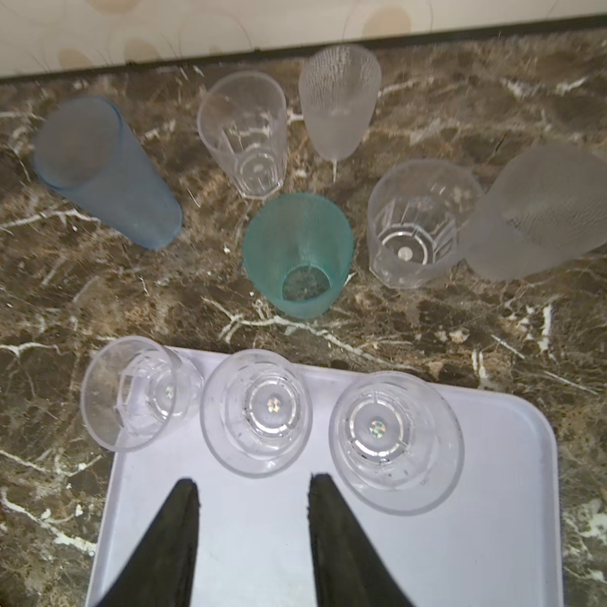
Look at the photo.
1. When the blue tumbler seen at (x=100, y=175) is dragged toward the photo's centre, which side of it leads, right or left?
right
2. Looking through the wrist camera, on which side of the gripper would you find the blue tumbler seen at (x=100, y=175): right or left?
left
